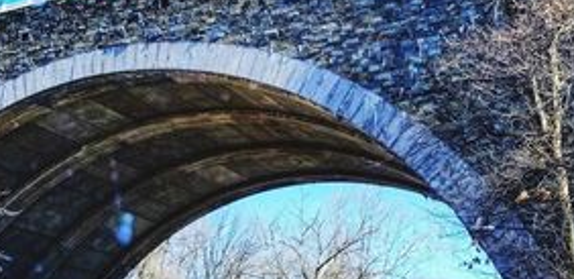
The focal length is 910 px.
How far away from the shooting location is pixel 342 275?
2539cm

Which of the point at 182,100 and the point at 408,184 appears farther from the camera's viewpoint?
the point at 408,184

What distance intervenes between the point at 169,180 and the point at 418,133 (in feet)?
26.5

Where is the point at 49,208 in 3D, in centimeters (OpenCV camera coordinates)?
(-432, 127, 1706)

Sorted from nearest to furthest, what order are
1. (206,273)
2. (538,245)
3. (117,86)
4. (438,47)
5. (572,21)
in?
(572,21), (538,245), (438,47), (117,86), (206,273)

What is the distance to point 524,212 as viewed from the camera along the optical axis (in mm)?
8889

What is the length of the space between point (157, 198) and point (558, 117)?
445 inches

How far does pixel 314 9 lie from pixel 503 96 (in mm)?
3080

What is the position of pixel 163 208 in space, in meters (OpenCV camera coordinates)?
(-2.48, 1.41, 18.70)

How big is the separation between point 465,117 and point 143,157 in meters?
7.69

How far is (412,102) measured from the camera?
1075 cm

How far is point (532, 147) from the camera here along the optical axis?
843 centimetres

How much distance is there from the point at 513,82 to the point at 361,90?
7.43 ft

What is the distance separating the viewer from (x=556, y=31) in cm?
753

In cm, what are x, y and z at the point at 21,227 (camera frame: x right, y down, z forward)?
(-481, 160, 1698)

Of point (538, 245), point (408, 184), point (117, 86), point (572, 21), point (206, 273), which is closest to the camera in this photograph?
point (572, 21)

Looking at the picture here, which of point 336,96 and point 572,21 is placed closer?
point 572,21

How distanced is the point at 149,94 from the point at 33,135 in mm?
2332

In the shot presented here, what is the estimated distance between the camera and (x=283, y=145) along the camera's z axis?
16.4m

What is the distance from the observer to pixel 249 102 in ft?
45.3

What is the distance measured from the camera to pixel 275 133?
15.6m

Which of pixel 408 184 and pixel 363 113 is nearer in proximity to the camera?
pixel 363 113

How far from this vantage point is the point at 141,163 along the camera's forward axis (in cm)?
1673
